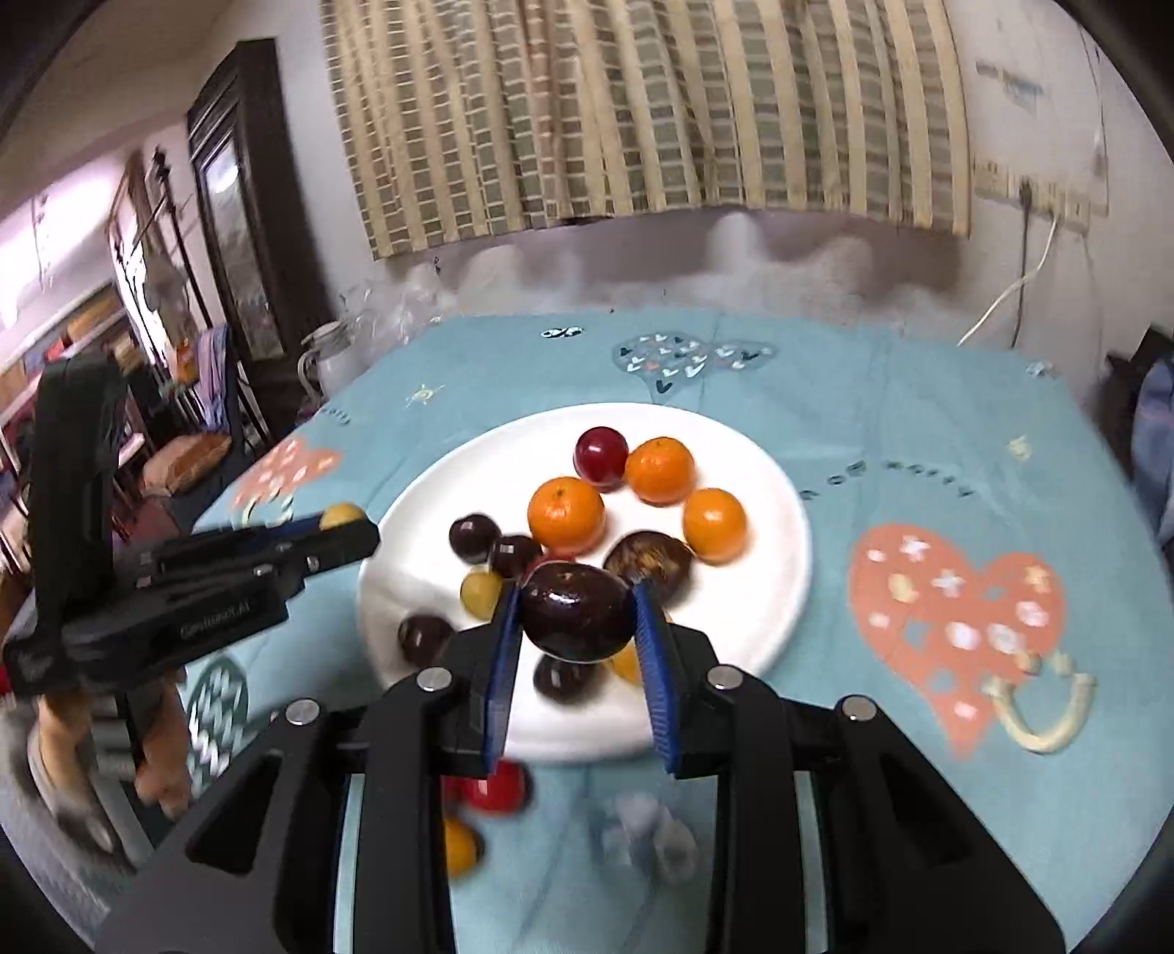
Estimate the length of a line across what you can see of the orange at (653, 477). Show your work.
Real span ≈ 4.2 cm
Endpoints: (635, 492), (688, 450)
Apparent span = √((688 - 635)² + (492 - 450)²) = 68 px
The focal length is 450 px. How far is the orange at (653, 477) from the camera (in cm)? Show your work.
Depth = focal length × real span / apparent span = 450 × 4.2 / 68 = 27.8 cm
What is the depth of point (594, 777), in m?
0.16
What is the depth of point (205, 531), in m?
0.16
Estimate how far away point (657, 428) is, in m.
0.32
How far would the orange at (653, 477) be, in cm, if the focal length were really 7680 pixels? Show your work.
Depth = focal length × real span / apparent span = 7680 × 4.2 / 68 = 474.4 cm
